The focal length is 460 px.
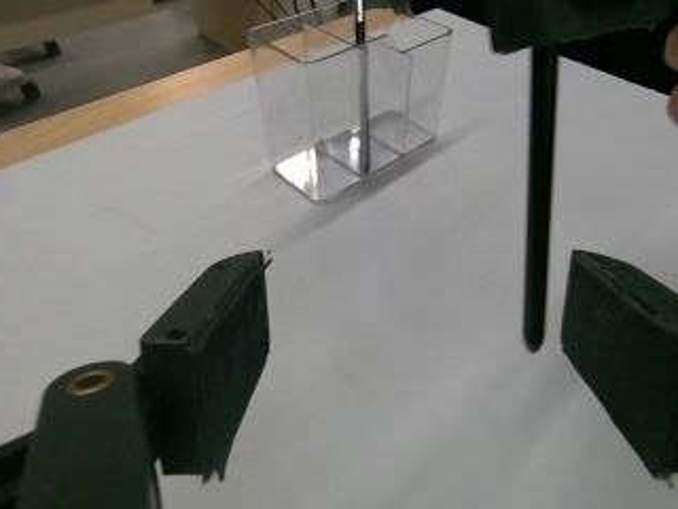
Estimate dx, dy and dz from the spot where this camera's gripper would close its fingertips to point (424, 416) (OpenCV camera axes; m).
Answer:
(0.024, 0.069, 0.102)

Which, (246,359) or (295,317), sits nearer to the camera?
(246,359)

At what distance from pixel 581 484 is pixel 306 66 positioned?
24.0 cm

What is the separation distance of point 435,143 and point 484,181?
0.186 ft

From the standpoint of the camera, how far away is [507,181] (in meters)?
0.331

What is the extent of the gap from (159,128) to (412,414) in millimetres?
308

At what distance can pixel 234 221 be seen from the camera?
12.23 inches

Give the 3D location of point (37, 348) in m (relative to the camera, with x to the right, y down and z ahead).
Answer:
(-0.157, 0.049, 0.249)

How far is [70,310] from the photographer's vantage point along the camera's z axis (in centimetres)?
26.5

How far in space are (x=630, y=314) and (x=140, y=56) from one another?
6.774 ft

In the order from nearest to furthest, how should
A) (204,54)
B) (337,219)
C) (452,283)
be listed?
(452,283), (337,219), (204,54)

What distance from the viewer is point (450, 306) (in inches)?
10.11

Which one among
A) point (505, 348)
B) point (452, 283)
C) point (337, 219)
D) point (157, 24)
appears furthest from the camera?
point (157, 24)

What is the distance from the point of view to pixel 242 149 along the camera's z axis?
366 millimetres

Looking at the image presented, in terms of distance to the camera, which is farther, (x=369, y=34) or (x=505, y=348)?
(x=369, y=34)

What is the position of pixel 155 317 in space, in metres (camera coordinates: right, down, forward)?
(-0.101, 0.035, 0.260)

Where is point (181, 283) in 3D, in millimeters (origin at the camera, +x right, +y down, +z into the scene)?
(-92, 17, 276)

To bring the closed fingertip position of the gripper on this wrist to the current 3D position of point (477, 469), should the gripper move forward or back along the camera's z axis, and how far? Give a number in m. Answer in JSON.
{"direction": "forward", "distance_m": 0.084}

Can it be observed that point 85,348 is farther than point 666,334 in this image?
Yes

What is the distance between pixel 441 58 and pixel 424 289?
166mm

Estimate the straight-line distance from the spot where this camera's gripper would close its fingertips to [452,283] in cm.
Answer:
16.4

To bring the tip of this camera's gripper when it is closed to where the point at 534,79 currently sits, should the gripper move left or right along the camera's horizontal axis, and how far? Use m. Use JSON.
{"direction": "right", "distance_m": 0.032}

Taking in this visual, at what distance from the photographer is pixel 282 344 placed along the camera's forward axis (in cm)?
24.5

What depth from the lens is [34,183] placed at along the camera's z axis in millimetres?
343

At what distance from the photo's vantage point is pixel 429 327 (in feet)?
0.814

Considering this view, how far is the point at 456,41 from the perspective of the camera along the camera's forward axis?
1.613 feet
